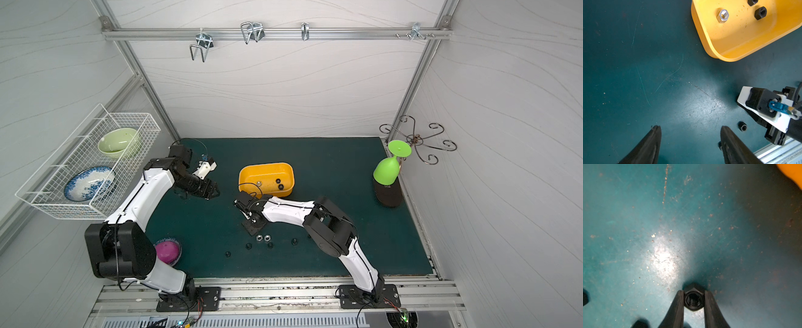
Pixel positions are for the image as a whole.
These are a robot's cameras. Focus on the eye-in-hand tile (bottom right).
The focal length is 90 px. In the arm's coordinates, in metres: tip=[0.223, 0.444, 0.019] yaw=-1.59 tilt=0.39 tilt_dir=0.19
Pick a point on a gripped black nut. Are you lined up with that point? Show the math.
Gripped black nut: pixel (693, 302)
Going straight down, the gripper lands at: (692, 296)
Gap right in the picture: about 0.003 m
Gap up in the picture: about -0.001 m
Picture right, in the arm's axes = (cos(yaw), sin(yaw)) = (cos(-1.59), sin(-1.59)) = (-0.019, -1.000)
Picture up, in the arm's axes = (-sin(yaw), cos(yaw)) = (1.000, -0.019)
Move = gap right * picture right + gap up * picture up = 0.003 * (-0.019, -1.000) + (-0.001) * (1.000, -0.019) = (-0.001, -0.003) m
Target = tip + move = (0.223, 0.444) + (-0.001, -0.003) = (0.222, 0.441) m
Distance to move = sqrt((-0.001)^2 + (-0.003)^2) = 0.003 m
Lined up (within 0.02 m)? 0.003 < 0.02, so yes
